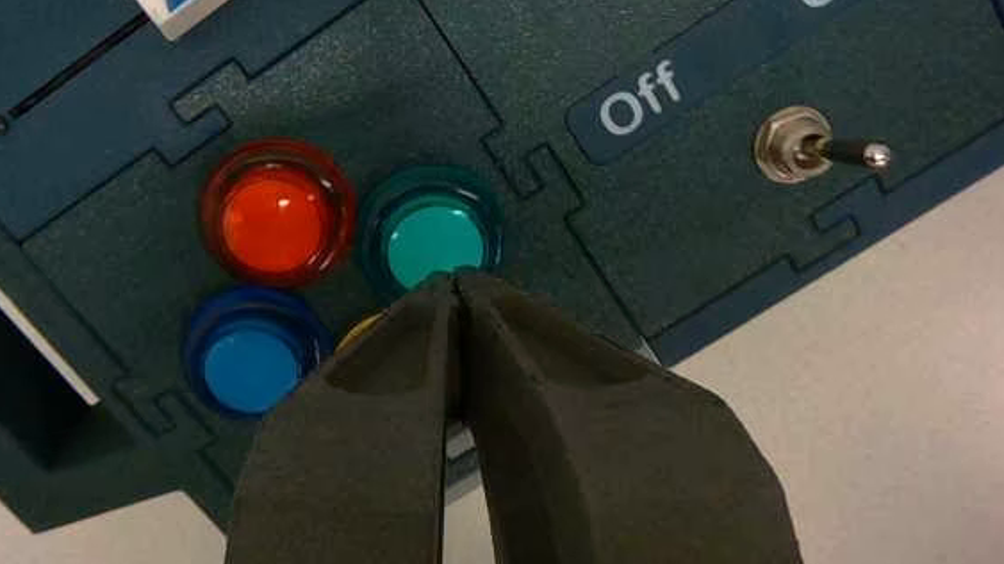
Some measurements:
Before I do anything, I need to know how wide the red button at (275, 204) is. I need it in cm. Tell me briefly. Width-wise, the red button at (275, 204) comes in at 3.1 cm.
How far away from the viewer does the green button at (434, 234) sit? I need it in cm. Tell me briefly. Measured from the camera, the green button at (434, 234) is 15.6 cm away.
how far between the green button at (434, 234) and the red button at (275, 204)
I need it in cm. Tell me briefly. Straight-line distance, the green button at (434, 234) to the red button at (275, 204): 3.2 cm.
